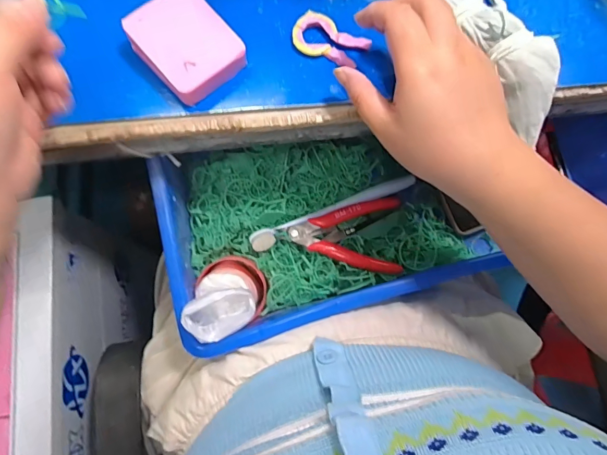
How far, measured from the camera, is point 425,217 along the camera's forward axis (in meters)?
0.421

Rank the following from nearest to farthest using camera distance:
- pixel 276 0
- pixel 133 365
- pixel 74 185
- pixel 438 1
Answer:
pixel 438 1 → pixel 276 0 → pixel 133 365 → pixel 74 185

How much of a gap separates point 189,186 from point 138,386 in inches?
8.18

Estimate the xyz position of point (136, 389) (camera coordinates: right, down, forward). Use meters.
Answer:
(-0.167, 0.161, 0.403)

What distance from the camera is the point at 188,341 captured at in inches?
13.92

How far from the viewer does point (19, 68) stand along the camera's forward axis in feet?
0.624

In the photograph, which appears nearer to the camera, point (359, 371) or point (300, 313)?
point (359, 371)

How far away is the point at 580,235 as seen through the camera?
0.241 m

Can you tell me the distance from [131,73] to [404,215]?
289 millimetres

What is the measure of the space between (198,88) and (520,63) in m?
0.214

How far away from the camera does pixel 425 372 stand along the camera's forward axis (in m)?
0.298

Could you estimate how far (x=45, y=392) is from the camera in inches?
15.13

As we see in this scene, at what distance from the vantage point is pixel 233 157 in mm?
406

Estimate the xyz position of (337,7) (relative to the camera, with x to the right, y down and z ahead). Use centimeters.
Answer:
(2.7, -17.4, 30.9)

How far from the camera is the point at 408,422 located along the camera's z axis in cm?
21.2

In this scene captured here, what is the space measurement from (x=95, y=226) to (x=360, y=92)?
1.358 ft

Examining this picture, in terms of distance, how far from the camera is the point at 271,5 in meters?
0.308

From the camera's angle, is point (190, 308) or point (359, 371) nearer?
point (359, 371)

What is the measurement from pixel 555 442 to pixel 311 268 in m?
0.240

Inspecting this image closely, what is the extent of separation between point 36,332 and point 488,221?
42.2cm

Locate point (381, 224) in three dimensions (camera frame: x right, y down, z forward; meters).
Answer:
(0.082, -0.003, 0.423)

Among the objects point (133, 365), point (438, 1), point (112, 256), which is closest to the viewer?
point (438, 1)

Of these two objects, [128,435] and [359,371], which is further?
[128,435]
